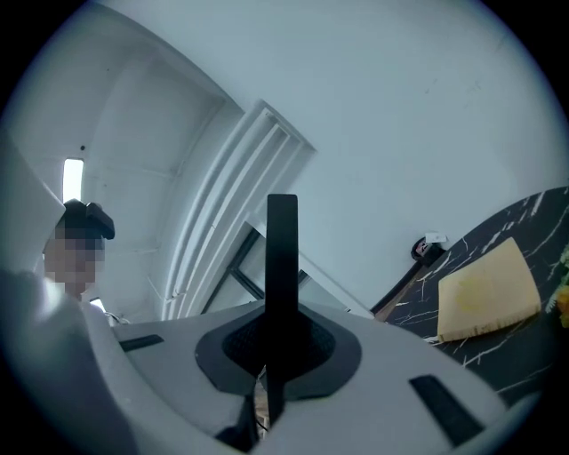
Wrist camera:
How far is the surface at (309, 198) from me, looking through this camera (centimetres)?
approx. 128.2 centimetres
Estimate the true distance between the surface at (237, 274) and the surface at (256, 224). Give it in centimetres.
approx. 90.2 centimetres
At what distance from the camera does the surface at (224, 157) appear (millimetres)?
approx. 952 millimetres
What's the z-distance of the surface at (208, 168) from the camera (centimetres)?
approx. 154.6 centimetres
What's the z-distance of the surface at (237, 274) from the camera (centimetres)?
approx. 187.0 centimetres
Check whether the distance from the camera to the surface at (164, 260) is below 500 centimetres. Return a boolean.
true
